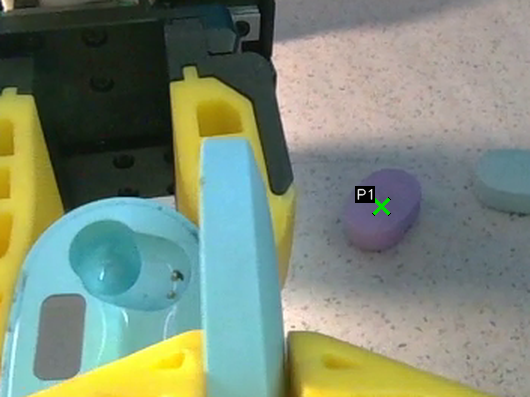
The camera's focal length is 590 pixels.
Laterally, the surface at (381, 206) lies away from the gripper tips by 0.09 m right.
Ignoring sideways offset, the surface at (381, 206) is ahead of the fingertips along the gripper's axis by 0.26 m.
